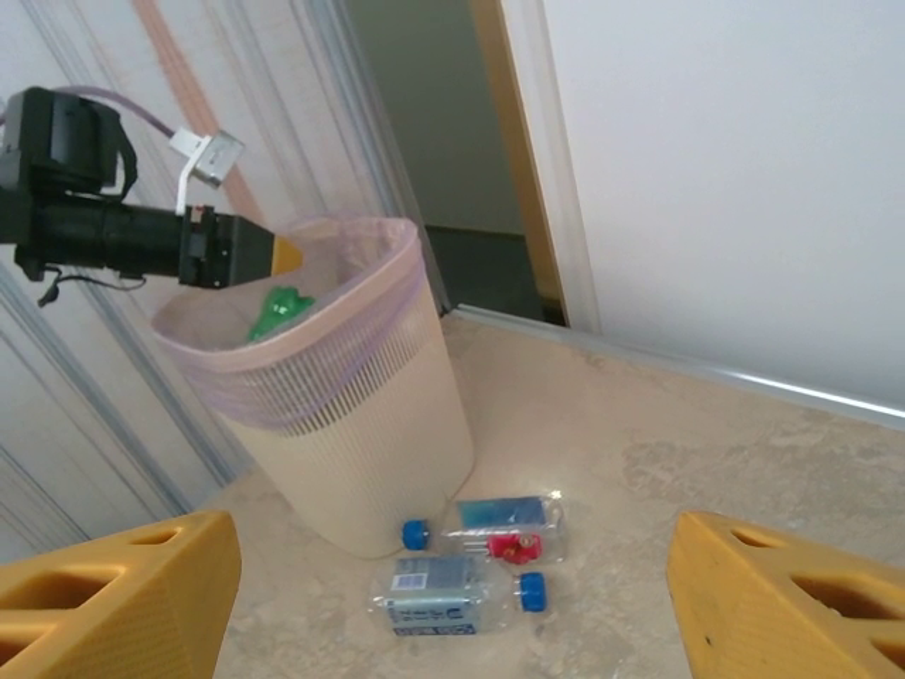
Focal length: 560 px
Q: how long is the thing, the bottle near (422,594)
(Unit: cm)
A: Approximately 15.6 centimeters.
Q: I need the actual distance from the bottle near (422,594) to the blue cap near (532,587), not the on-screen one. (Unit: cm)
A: Approximately 9.7 centimeters.
